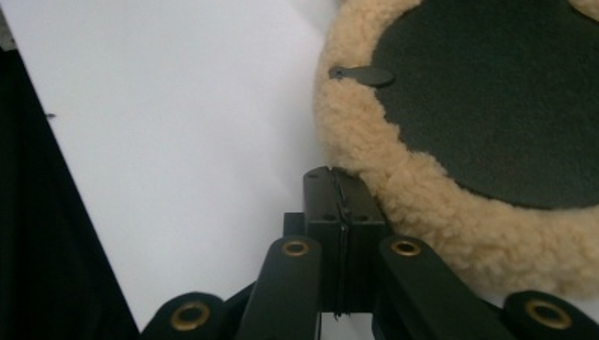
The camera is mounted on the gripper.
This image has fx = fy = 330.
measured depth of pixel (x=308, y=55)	14.9 centimetres.
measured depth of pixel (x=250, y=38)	15.5 centimetres.
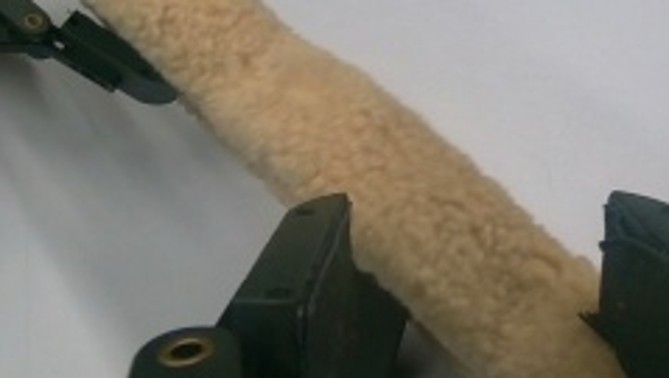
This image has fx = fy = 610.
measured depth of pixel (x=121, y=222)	26.5 centimetres.
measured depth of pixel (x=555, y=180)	25.6 centimetres.
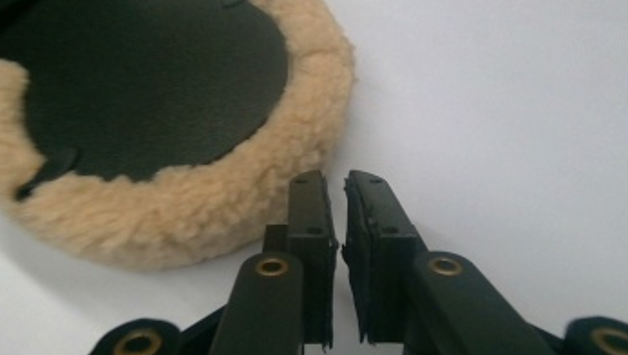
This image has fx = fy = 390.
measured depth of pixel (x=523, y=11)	18.9 centimetres.
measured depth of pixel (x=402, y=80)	16.5 centimetres.
